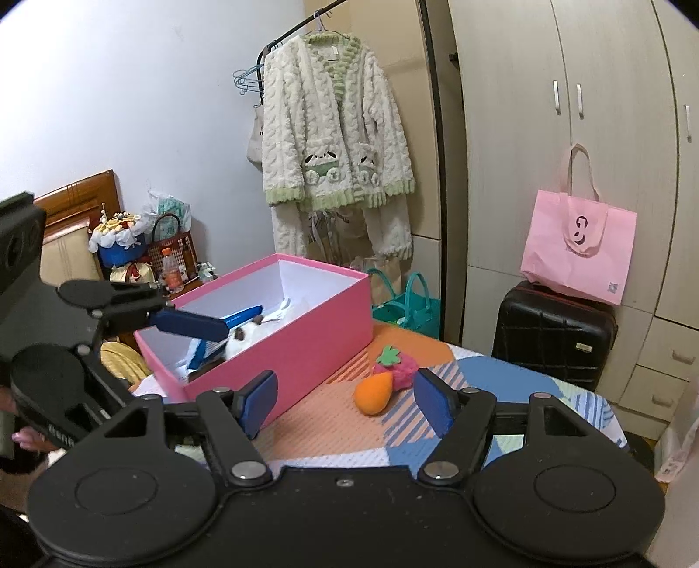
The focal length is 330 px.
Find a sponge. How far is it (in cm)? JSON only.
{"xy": [372, 393], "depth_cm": 35.2}
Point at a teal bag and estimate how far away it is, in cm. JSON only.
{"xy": [413, 312], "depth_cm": 112.3}
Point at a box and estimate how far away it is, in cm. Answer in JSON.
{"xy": [304, 351], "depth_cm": 38.0}
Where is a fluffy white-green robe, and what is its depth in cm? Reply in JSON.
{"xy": [333, 140], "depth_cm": 97.4}
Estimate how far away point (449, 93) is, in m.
1.04
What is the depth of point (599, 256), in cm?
65.4
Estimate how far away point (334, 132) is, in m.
0.97
